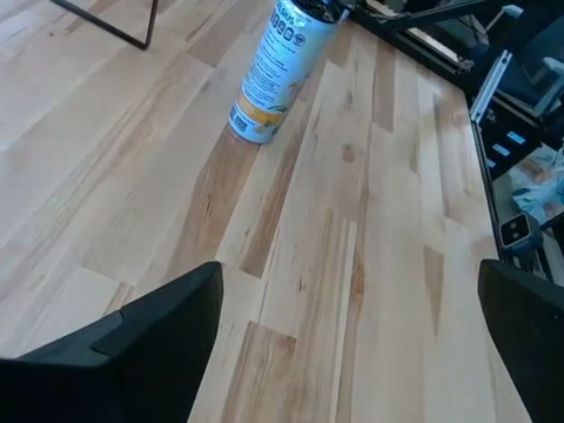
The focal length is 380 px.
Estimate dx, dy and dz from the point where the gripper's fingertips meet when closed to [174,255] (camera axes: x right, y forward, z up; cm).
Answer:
(-10.7, 21.3, -1.6)

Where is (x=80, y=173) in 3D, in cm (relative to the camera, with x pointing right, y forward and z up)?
(-16.5, 32.8, 3.1)

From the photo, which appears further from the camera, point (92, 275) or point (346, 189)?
point (346, 189)

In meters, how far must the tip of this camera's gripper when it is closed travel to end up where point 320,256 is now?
0.27

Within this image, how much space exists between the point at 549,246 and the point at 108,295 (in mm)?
2540

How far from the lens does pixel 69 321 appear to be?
0.869ft

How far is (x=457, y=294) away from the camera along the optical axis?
428 mm

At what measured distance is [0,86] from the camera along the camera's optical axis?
1.126ft

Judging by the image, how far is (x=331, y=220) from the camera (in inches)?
16.35

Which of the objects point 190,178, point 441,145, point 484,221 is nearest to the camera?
point 190,178

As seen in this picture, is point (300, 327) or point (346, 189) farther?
point (346, 189)

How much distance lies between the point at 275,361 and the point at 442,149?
0.46 meters

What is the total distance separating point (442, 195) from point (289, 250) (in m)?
0.28

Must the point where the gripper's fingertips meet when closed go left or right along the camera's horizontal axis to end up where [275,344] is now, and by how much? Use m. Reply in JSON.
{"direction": "left", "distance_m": 0.025}

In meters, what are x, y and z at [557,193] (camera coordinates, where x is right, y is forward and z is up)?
(1.558, 2.008, 0.104)

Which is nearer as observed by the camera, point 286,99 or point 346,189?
point 286,99

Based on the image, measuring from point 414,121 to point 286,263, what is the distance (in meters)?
0.39

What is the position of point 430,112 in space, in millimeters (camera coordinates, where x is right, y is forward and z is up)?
(269, 667, 180)

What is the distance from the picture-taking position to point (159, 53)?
45.2 cm

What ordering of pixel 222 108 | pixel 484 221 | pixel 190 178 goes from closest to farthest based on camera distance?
pixel 190 178 < pixel 222 108 < pixel 484 221

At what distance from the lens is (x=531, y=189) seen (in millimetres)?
2114

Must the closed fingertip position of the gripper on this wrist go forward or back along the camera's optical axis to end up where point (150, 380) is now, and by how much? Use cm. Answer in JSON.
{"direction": "back", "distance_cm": 3.5}

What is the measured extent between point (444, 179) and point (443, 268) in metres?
0.17

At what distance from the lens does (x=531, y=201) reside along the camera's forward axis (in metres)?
2.11

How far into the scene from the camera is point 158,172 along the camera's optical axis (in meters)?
0.36

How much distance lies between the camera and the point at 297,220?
1.297 feet

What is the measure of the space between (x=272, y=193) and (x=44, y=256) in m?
0.20
